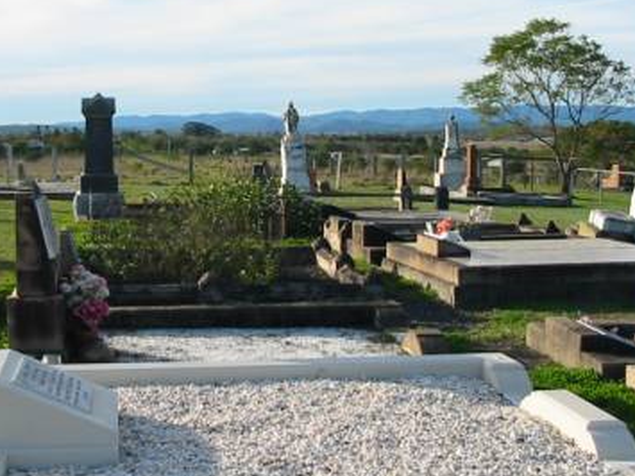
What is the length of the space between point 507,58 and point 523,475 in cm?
3317

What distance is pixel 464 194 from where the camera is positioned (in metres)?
30.2

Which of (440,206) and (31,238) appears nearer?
(31,238)

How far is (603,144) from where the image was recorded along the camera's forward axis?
38749 millimetres

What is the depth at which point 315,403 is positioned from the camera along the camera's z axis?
7.05 m

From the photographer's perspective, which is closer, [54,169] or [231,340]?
[231,340]

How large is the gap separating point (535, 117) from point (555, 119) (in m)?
2.08

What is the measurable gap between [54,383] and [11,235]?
41.8 feet

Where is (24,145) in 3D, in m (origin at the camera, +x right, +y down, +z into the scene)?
(-15.48, -4.87, 57.73)

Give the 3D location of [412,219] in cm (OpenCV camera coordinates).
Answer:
(176, -35, 2082)

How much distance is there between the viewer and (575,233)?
1682cm

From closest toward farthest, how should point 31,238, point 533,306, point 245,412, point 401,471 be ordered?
point 401,471
point 245,412
point 31,238
point 533,306

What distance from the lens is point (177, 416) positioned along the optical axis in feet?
22.1

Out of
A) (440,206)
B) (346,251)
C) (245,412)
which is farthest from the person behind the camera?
(440,206)

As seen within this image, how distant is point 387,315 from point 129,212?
11634 mm

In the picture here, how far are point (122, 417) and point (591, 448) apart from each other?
2715mm

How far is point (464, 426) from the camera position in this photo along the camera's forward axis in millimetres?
6639

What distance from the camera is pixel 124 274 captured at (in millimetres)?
12308

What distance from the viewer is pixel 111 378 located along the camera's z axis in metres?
7.43

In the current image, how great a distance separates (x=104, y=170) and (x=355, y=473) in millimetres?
17740

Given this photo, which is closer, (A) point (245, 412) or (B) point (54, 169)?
(A) point (245, 412)

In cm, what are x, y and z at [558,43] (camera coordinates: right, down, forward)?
(792, -639, 3709)

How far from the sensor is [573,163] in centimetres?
3722
